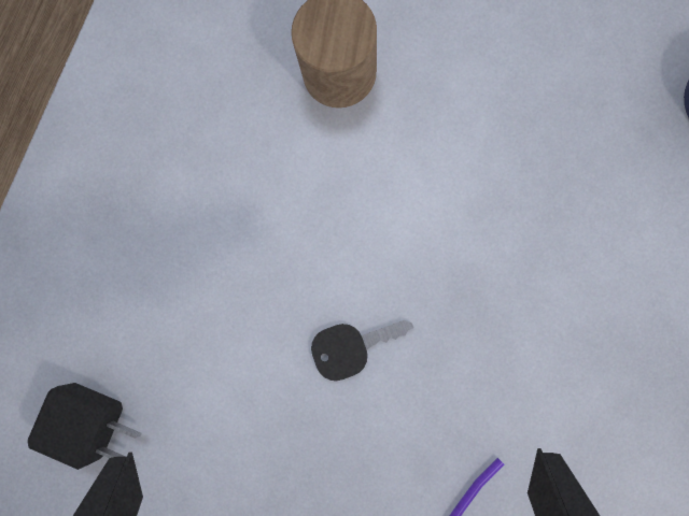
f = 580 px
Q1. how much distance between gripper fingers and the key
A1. 14.8 cm

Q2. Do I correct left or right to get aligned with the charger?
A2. left

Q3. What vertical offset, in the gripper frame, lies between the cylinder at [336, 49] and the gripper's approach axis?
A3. up by 6.2 cm

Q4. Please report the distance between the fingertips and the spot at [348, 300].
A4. 15.7 cm

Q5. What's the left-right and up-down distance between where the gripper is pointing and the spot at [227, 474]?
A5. left by 5.2 cm; down by 12.1 cm

